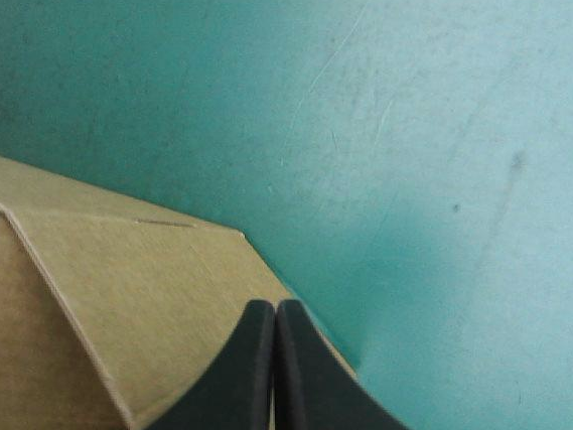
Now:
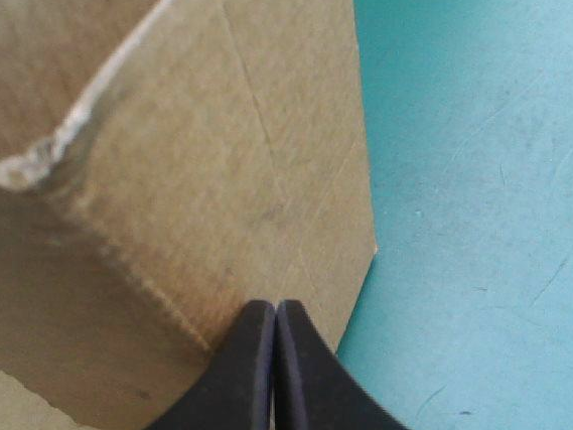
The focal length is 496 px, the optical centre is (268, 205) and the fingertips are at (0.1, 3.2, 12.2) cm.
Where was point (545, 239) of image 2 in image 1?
[371, 197]
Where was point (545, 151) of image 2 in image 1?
[369, 106]
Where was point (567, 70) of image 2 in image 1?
[387, 2]
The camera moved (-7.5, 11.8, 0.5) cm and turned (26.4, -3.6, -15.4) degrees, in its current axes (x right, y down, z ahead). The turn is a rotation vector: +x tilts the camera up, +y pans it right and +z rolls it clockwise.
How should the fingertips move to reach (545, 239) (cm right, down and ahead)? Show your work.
Match in image 1: (371, 197)
Lens distortion: small
With the camera's turn undone = (371, 197) rotated by (-26.4, 3.6, 15.4) degrees = (383, 479)
Shift in y = 479 − 239 = 240 px
Pixels from centre = 479 − 205 = 274 px
Depth = (focal length × move down − pixels from centre × move ahead) / shift = (496 × 11.8 − 274 × 0.5) / 240 = (5852.8 − 137) / 240 = 5715.8 / 240 = 23.8 cm
Right of the camera ≈ 13.1 cm
Down from the camera ≈ 1.6 cm
From the fingertips = (right, down, depth) − fingertips = (13.1, 1.6, 23.8) − (0.1, 3.2, 12.2) = (13.0, -1.6, 11.6) cm
Would closing now pinch that exact spot? no
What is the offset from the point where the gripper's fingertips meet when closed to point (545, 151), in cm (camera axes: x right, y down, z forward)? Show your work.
Match in image 1: (369, 106)
Lens distortion: small
With the camera's turn undone = (369, 106) rotated by (-26.4, 3.6, 15.4) degrees = (397, 373)
Shift in y = 373 − 151 = 222 px
Pixels from centre = 373 − 205 = 168 px
Depth = (focal length × move down − pixels from centre × move ahead) / shift = (496 × 11.8 − 168 × 0.5) / 222 = (5852.8 − 84) / 222 = 5768.8 / 222 = 26.0 cm
Right of the camera ≈ 14.3 cm
Down from the camera ≈ -2.8 cm
From the fingertips = (right, down, depth) − fingertips = (14.3, -2.8, 26.0) − (0.1, 3.2, 12.2) = (14.2, -6.0, 13.8) cm
Would closing now pinch that exact spot? no
